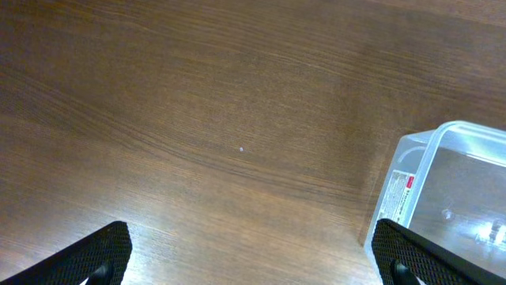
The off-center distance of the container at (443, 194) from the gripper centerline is 24.4 cm to the right.
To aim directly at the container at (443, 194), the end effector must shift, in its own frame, down.
